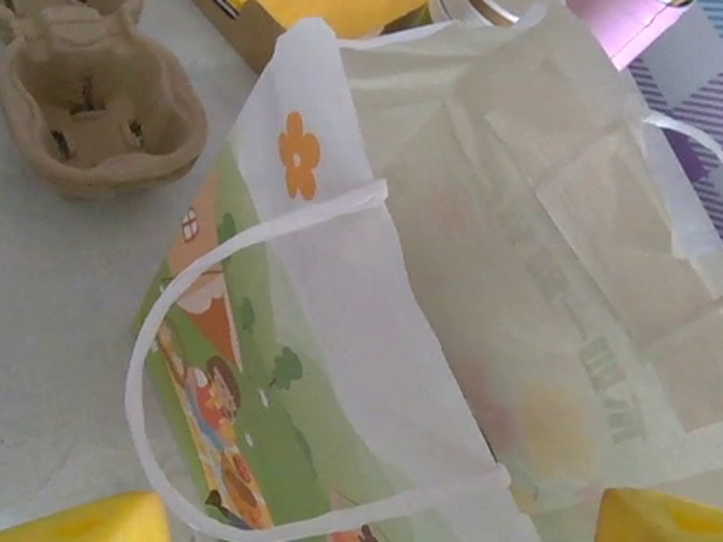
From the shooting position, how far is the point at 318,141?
18.6 centimetres

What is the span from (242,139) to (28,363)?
214 mm

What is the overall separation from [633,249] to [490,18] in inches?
10.09

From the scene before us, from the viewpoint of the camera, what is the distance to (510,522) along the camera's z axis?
0.15m

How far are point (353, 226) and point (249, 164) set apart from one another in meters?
0.07

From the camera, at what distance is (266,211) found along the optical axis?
0.22 m

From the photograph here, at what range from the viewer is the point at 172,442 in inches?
15.00

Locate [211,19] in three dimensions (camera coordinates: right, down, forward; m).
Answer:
(-0.115, -0.193, 0.524)

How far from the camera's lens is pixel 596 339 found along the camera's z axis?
28.2cm

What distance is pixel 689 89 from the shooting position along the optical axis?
772mm

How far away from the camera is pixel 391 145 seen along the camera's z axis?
1.024 ft

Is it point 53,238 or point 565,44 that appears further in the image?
point 53,238

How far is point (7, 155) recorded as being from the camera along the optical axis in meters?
0.41

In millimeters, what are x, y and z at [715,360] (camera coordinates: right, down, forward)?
(126, 32, 239)

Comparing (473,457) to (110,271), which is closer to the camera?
(473,457)

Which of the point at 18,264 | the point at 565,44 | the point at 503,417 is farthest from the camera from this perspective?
the point at 18,264

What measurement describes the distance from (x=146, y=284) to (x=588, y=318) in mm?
262

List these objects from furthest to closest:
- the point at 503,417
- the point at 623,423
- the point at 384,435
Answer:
the point at 503,417 → the point at 623,423 → the point at 384,435

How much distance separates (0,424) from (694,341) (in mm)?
328

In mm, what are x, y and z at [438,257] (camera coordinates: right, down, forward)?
(39, -7, 342)

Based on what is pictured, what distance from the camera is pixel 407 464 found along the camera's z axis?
0.578 ft

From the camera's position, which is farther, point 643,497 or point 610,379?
point 610,379

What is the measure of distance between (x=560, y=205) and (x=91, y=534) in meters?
0.24
